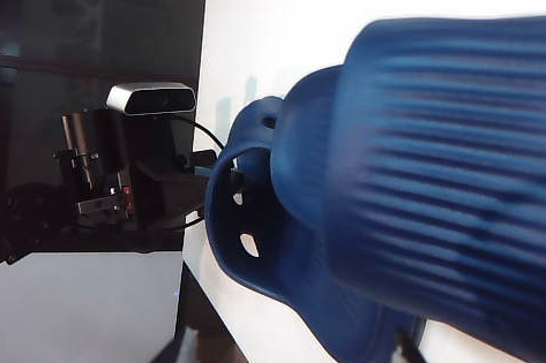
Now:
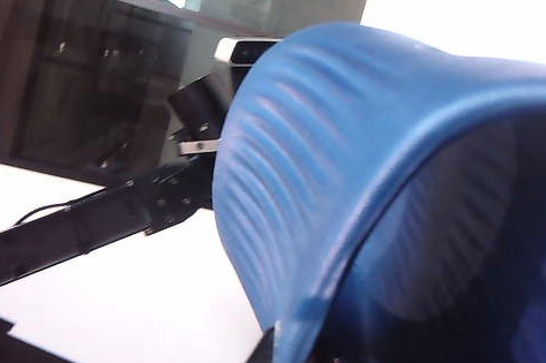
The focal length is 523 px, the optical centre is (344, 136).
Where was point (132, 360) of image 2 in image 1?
out of view
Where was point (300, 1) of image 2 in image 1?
[134, 34]
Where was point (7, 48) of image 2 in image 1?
out of view
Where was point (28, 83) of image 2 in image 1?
out of view
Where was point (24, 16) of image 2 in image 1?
out of view
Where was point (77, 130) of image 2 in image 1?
out of view
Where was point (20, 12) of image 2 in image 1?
out of view
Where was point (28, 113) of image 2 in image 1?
out of view
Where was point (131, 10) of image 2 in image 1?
out of view
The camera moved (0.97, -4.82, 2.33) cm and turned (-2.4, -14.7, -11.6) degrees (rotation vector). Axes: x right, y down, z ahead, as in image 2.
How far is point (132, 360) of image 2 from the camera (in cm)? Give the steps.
Match in image 1: out of view, so can't triangulate
Estimated depth ≈ 107.4 cm
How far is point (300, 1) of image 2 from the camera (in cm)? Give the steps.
Match in image 1: (134, 34)
Lens distortion: small
Corrected for the turn = (134, 34) rotated by (2.4, 14.7, 11.6) degrees = (301, -7)
Disparity in y = -7 - 1 = -8 px, too small to triangulate
Estimated depth ≈ 299.3 cm
